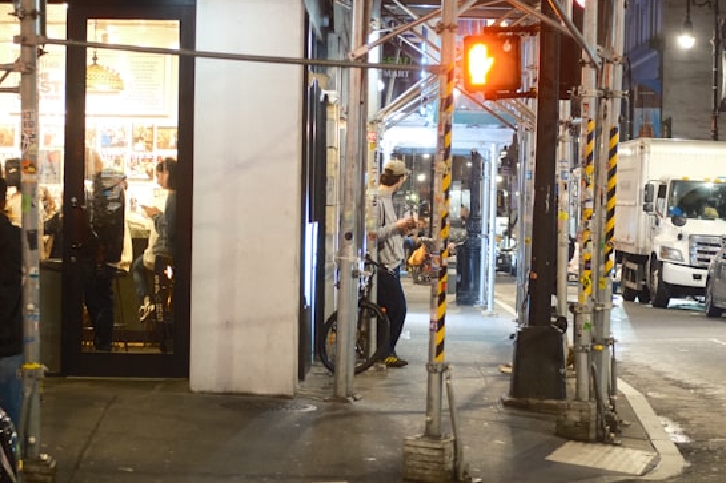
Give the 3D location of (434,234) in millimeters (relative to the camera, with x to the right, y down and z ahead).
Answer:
(487, -45, 10157)

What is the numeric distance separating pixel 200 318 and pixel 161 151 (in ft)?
5.15

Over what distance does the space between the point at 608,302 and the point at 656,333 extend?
1139cm

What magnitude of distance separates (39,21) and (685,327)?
17.5 metres

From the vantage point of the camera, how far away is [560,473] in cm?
1093

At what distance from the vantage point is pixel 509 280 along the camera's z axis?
131ft

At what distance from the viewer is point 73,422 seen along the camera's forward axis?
452 inches

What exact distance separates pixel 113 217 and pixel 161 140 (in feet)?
2.68

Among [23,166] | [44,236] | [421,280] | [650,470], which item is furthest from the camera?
[421,280]

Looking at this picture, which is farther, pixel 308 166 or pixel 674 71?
pixel 674 71

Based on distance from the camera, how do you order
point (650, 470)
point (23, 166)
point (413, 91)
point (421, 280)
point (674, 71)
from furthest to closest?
point (674, 71)
point (421, 280)
point (413, 91)
point (650, 470)
point (23, 166)

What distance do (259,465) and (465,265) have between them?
1690 centimetres

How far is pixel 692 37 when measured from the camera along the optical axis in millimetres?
49815

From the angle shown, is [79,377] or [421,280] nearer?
[79,377]

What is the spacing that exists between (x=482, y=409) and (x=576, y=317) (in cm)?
140

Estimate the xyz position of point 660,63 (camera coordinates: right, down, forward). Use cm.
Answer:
(1177, -709, 5989)

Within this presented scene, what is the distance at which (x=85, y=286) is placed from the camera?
13.1m

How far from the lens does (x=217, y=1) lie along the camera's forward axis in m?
13.0

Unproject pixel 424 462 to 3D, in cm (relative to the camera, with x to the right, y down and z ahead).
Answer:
(41, 150, 1015)

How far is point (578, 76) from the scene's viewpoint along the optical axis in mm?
13653

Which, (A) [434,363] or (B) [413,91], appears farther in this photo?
(B) [413,91]

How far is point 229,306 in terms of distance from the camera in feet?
42.7

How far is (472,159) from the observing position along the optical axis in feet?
96.7
